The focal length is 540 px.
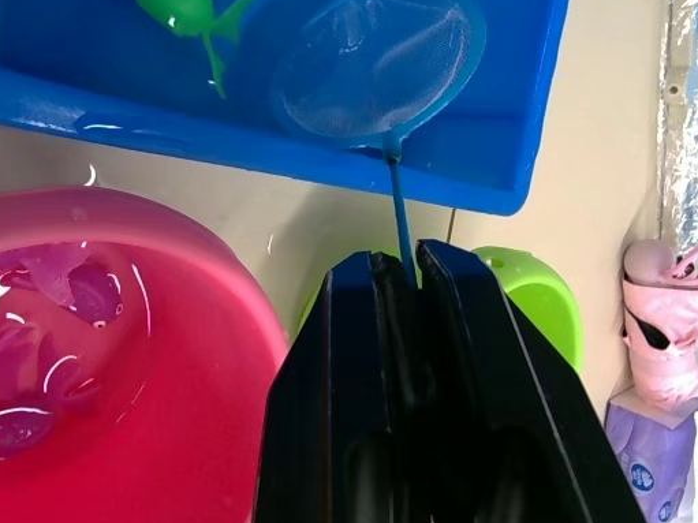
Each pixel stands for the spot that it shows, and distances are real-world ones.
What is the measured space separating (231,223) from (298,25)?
0.080m

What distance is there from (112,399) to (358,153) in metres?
0.114

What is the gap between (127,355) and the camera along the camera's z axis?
178mm

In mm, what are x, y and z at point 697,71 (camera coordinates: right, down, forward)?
(272, -148, 402)

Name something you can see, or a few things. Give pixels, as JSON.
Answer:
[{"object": "net", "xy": [383, 63]}]

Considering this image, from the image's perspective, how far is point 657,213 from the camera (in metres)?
0.407

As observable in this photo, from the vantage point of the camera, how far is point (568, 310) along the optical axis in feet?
0.823

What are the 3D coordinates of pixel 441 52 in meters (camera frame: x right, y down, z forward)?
(0.029, -0.066, 0.166)

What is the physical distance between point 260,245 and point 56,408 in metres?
0.087

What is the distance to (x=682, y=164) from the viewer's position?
41.3 centimetres

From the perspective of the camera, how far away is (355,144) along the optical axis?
0.538ft

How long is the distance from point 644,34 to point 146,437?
1.264 feet

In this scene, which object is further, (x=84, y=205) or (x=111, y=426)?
(x=111, y=426)

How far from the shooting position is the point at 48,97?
4.23 inches

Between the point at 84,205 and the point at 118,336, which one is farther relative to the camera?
the point at 118,336

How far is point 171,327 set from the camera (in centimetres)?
17.4

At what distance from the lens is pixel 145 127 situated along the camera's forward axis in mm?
119

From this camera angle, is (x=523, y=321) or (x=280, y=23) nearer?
(x=523, y=321)
